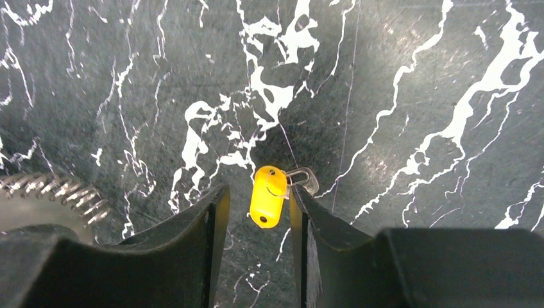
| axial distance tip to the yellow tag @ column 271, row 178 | 2.1 cm |
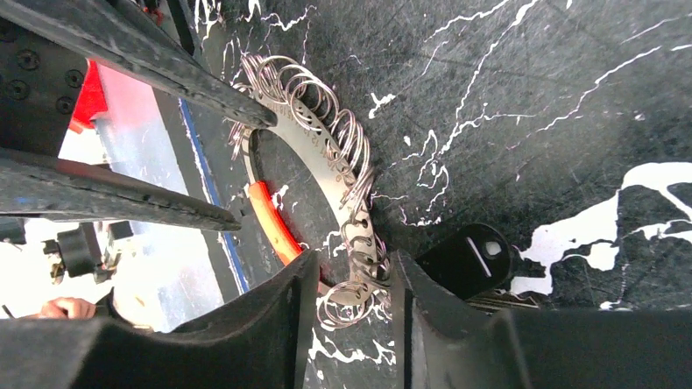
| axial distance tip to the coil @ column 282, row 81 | 9.2 cm |
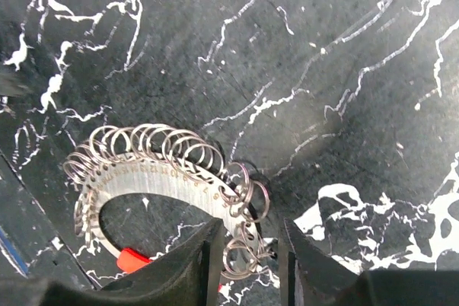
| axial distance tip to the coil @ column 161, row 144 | 6.1 cm |
